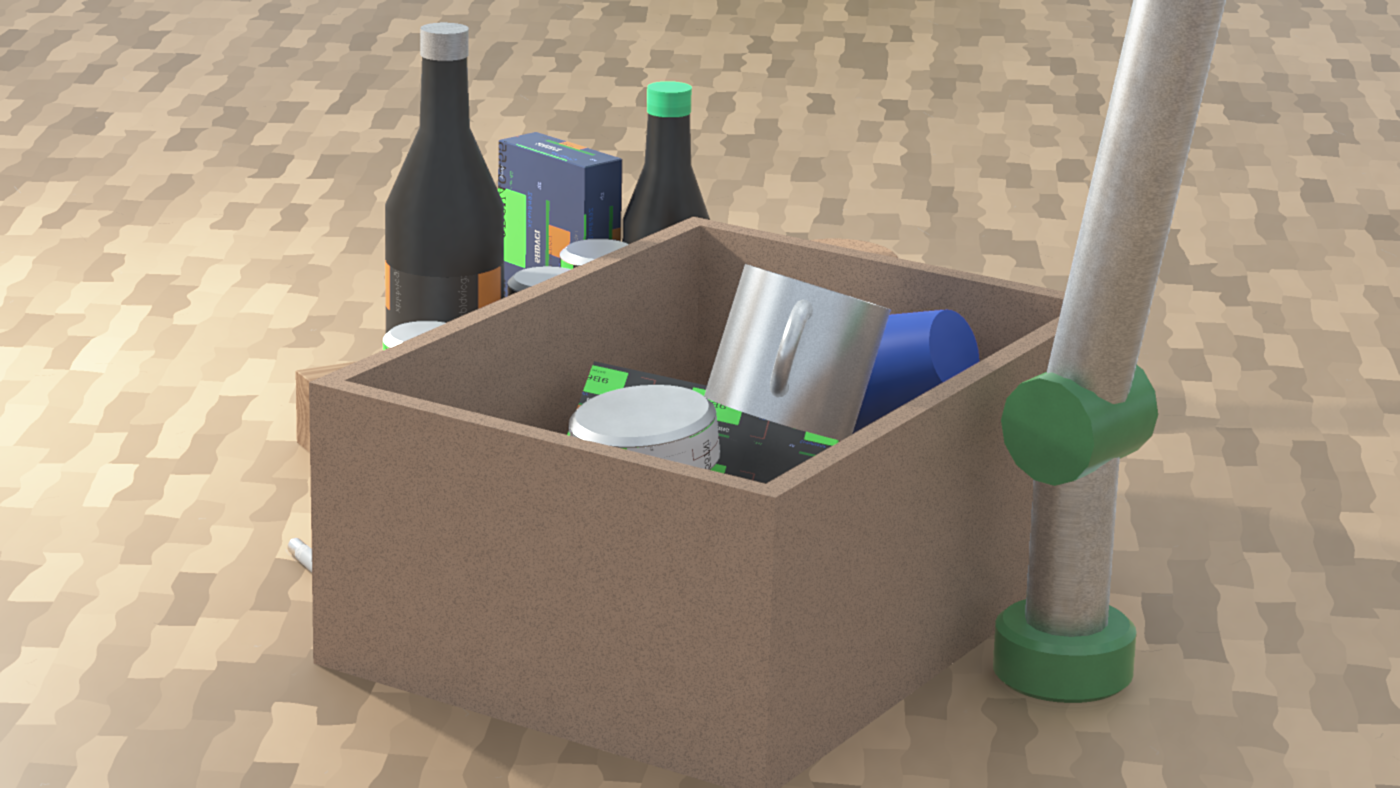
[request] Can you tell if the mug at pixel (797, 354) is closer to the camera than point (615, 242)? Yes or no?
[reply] Yes.
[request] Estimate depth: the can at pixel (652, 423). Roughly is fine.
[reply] 6 ft.
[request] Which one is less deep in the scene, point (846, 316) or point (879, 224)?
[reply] Point (846, 316).
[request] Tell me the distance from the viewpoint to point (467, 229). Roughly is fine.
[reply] 7 ft.
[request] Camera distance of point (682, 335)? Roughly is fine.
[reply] 7 ft.
